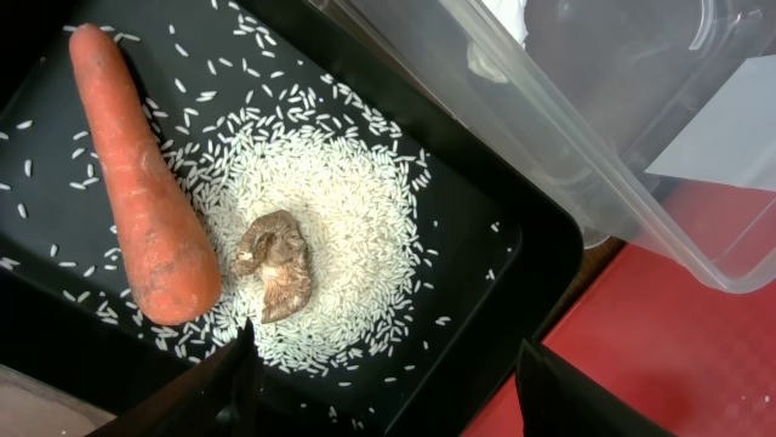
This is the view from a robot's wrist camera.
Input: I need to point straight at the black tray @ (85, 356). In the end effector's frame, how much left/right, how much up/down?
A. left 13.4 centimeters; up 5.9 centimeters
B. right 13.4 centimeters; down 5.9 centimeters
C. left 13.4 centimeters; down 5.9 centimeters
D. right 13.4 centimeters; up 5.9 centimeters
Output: C
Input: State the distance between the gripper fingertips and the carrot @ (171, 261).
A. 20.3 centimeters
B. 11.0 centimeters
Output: B
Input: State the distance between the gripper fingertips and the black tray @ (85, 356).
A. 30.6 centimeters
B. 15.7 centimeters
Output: B
